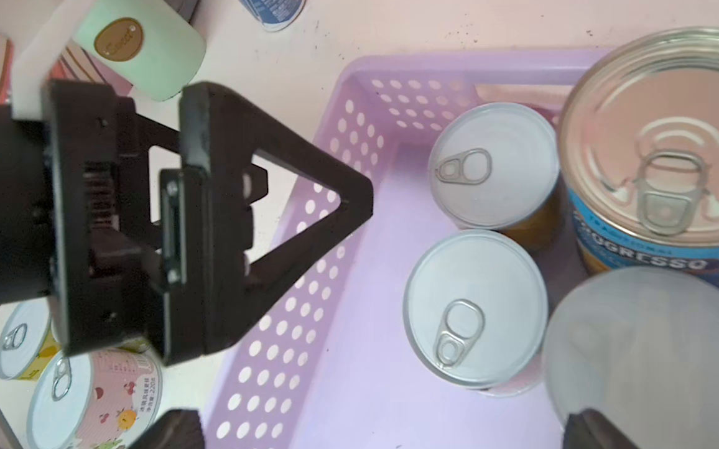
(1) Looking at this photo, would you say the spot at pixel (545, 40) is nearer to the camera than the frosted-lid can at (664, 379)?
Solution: No
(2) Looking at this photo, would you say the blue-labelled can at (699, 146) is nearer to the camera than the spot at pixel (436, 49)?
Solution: Yes
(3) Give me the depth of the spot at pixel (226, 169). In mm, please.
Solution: About 115 mm
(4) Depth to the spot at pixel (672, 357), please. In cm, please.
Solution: About 14.7 cm
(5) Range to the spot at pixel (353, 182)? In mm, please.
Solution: About 165 mm
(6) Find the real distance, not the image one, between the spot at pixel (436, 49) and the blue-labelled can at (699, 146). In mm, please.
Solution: About 265 mm
